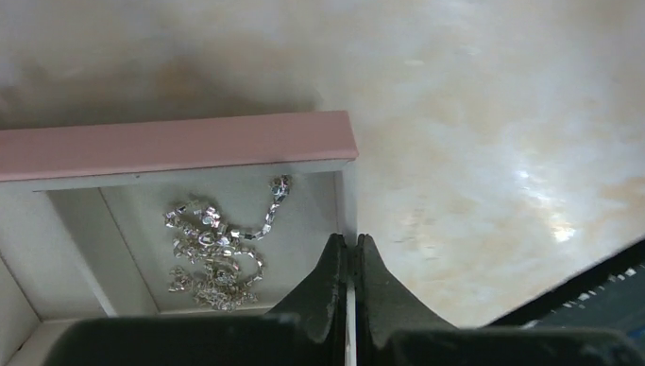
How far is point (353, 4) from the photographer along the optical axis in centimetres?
13.9

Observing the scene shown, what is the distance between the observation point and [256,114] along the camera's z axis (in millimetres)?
155

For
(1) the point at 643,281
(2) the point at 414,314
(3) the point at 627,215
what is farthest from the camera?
(1) the point at 643,281

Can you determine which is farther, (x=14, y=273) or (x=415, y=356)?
(x=14, y=273)

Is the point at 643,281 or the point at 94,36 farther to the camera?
the point at 643,281

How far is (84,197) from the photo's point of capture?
0.526 ft

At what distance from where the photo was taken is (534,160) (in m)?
0.179

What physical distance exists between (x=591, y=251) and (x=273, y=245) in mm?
175

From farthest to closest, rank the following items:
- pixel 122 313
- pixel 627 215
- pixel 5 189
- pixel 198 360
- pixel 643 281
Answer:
pixel 643 281, pixel 627 215, pixel 122 313, pixel 5 189, pixel 198 360

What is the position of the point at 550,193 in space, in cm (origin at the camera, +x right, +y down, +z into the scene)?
(11.1, 0.5, 19.0)

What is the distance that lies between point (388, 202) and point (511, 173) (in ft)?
0.192

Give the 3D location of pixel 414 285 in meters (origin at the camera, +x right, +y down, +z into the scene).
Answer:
(0.048, 0.054, 0.211)

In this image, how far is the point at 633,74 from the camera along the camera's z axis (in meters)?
0.163

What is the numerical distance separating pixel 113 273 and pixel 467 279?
17.0cm

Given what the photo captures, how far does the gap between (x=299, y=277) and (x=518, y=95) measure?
0.416 ft

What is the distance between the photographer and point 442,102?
0.160m

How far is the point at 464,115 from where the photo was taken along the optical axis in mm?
164

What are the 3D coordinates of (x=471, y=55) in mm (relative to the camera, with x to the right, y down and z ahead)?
(57, -48, 152)

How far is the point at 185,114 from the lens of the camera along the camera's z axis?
0.152 m

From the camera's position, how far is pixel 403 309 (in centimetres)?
8.0

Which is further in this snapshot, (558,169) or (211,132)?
(558,169)

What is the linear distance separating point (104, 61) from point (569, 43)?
0.170 metres

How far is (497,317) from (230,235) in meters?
0.163
